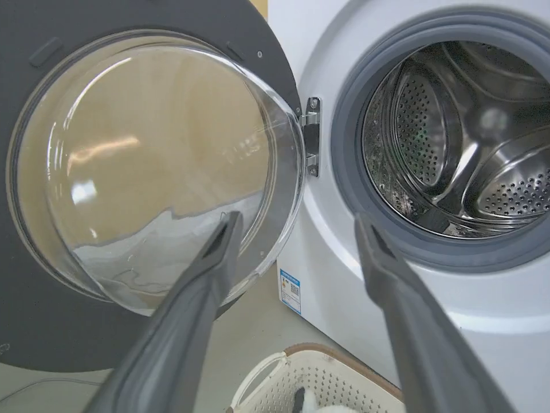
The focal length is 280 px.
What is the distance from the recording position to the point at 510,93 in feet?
1.757

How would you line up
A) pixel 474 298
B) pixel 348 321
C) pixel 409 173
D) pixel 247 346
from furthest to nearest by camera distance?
pixel 409 173
pixel 247 346
pixel 348 321
pixel 474 298

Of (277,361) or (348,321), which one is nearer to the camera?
(277,361)

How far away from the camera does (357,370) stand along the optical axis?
1.461ft

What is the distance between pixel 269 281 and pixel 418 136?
1.962 ft

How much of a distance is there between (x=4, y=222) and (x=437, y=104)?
32.84 inches

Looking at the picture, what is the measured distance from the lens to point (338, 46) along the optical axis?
1.342 feet

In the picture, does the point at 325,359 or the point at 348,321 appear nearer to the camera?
the point at 325,359

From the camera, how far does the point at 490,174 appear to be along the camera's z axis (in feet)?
2.027

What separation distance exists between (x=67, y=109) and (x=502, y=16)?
0.496 metres

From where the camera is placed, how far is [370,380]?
0.431 meters

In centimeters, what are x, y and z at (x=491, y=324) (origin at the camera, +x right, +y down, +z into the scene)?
(29.7, 16.2, 35.9)

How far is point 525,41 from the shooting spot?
24.9 centimetres

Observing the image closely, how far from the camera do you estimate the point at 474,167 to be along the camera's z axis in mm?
637

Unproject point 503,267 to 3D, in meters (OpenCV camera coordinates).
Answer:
(0.292, 0.078, 0.335)

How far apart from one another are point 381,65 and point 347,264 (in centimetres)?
33.6

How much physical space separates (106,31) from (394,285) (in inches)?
15.83

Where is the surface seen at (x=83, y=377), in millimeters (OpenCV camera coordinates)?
(-411, 367, 609)

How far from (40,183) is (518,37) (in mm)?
559

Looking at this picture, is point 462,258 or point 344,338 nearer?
point 462,258

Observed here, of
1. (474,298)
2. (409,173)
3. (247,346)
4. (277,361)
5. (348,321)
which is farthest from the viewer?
(409,173)

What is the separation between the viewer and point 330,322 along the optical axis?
0.618 meters

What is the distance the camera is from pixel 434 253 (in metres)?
0.403
